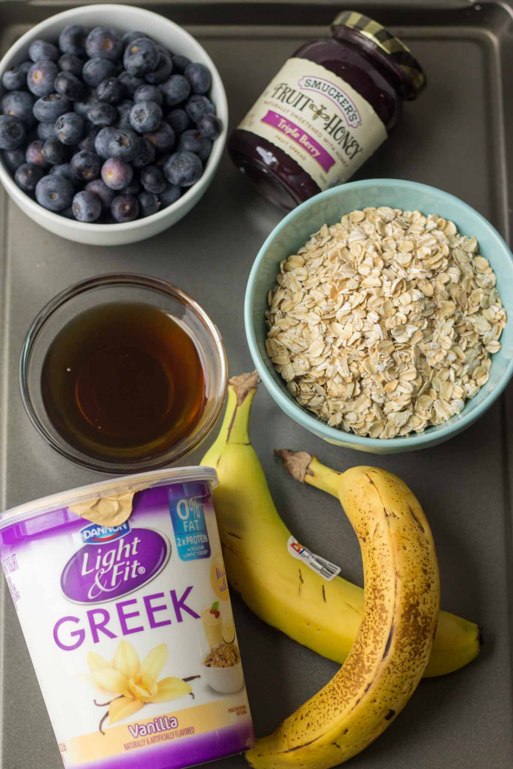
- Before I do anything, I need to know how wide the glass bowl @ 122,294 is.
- 106 mm
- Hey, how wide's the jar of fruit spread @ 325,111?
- 62 mm
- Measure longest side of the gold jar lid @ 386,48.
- 55 mm
